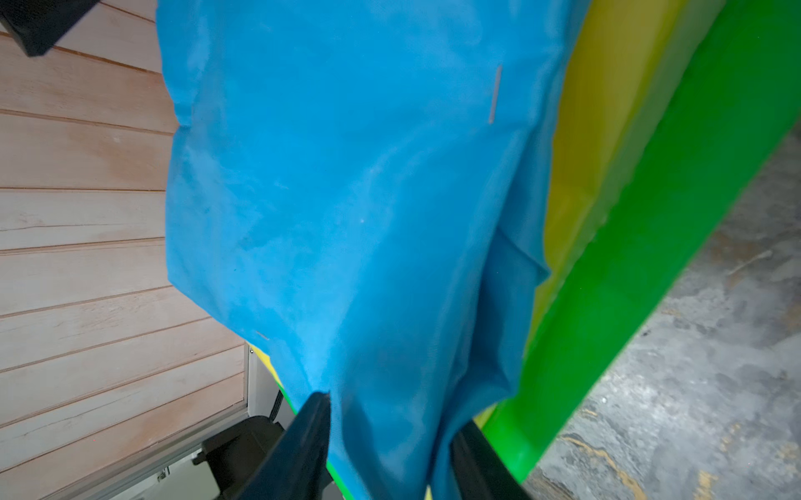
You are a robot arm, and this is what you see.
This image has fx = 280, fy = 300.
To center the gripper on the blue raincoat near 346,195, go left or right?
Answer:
Left.
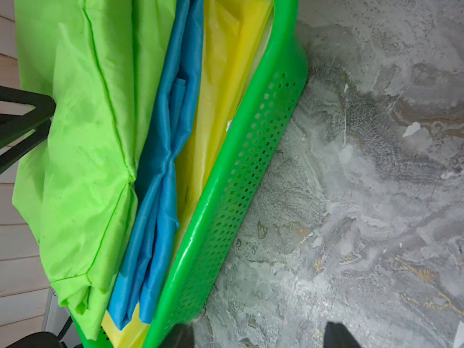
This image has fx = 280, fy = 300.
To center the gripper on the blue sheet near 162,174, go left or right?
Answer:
Left.
